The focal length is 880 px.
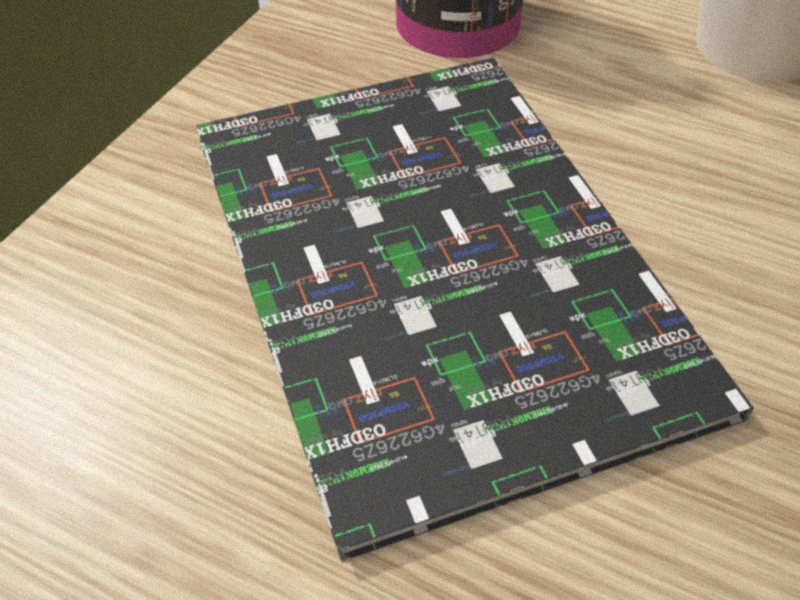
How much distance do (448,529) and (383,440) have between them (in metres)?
0.035

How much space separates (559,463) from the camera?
282 millimetres

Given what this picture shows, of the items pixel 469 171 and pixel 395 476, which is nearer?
pixel 395 476

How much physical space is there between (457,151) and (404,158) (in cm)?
2.3

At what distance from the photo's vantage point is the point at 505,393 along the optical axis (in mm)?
299

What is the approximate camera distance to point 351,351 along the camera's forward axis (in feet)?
1.021

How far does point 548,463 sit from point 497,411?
0.082ft

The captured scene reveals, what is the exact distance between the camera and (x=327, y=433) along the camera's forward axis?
0.290 meters

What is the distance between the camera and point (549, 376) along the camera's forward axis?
304 mm

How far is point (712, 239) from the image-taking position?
0.358m

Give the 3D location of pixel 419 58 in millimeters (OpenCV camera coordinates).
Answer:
(10, -122, 441)

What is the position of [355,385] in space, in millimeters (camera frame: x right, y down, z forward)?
(-15, 30, 302)

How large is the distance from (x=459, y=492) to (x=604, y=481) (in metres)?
0.050

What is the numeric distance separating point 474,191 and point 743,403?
5.33 inches

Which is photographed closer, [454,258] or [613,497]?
[613,497]

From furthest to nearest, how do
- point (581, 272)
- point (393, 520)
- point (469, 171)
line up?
point (469, 171)
point (581, 272)
point (393, 520)

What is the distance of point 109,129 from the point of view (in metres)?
0.818

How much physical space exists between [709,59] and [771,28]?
39mm

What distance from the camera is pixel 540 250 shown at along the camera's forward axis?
0.342 meters

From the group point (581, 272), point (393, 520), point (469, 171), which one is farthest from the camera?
point (469, 171)

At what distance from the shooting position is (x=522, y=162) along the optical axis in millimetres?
376

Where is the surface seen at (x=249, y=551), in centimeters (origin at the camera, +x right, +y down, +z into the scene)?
(-4.7, 7.9, 27.3)
